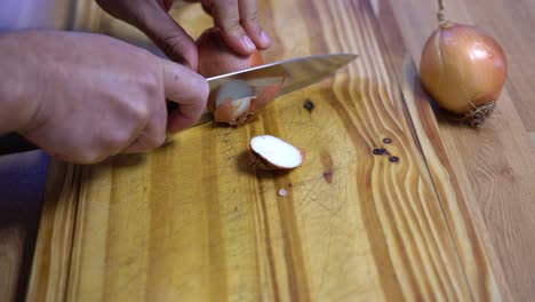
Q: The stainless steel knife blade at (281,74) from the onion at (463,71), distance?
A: 0.148 metres
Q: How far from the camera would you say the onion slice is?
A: 0.548 metres
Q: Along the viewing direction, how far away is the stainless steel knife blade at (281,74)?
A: 0.580 metres
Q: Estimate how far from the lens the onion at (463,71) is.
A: 0.572 metres
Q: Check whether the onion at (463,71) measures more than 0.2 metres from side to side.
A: Nope
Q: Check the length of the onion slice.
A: 0.043 metres
